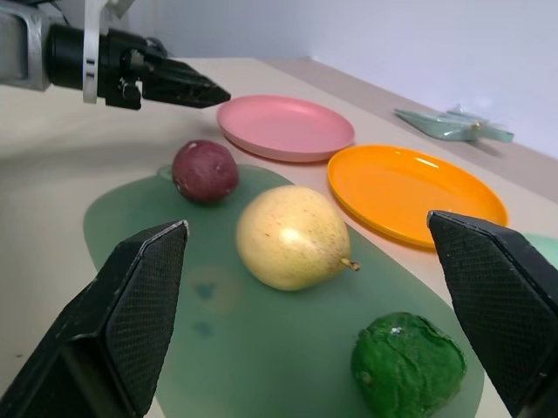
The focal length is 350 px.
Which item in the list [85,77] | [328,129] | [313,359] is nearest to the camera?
[313,359]

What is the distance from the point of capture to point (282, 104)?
1.777 ft

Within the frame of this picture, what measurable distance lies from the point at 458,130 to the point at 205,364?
0.55 metres

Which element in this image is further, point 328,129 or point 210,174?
point 328,129

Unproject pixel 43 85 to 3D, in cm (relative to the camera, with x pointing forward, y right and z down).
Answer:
(26.4, -18.2, -9.6)

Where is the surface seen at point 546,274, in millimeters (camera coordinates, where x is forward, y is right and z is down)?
(63, 50, 12)

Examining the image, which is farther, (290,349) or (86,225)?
(86,225)

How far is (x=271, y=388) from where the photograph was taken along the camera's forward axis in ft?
0.63

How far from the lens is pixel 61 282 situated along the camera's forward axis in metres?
0.23

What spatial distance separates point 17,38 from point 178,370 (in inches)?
9.80

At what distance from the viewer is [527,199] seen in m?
0.44

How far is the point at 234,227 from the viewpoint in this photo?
303 mm

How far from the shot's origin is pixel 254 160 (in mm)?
411

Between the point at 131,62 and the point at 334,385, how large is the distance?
279 millimetres

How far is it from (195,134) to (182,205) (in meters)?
0.16

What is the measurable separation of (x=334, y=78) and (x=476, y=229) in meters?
0.79

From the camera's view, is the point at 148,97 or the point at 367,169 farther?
the point at 367,169

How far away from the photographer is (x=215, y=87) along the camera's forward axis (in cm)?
33.2

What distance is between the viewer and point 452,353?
0.17m

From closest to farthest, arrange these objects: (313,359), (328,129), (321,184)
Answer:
(313,359)
(321,184)
(328,129)

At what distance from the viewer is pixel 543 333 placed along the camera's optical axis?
0.197ft

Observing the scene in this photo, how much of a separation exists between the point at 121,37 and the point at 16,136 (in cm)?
19.8

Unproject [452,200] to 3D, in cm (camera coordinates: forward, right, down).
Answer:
(39.7, 20.4, -0.9)
